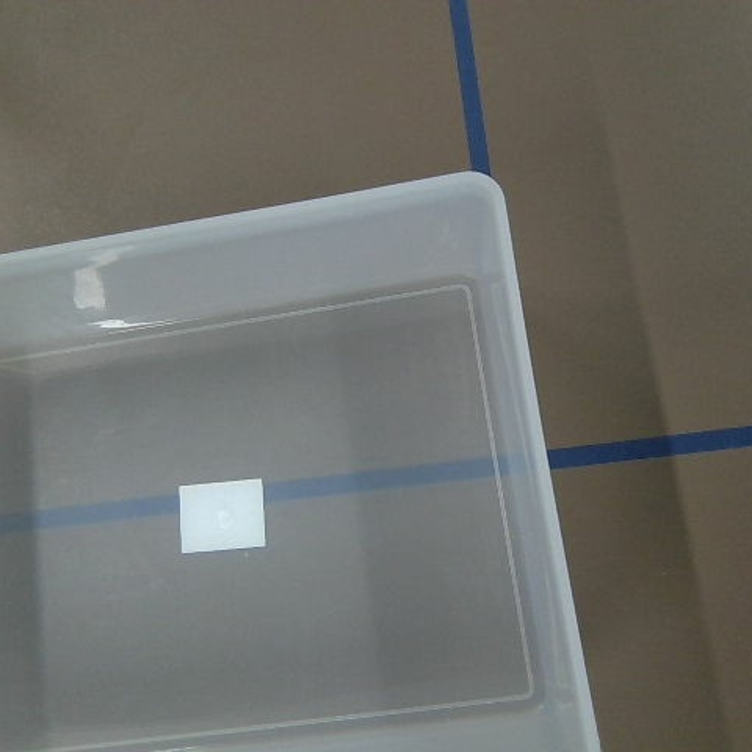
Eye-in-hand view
> Could a parallel gripper set to 3 cm close around the small white square label at column 220, row 513? Reply YES or NO.
NO.
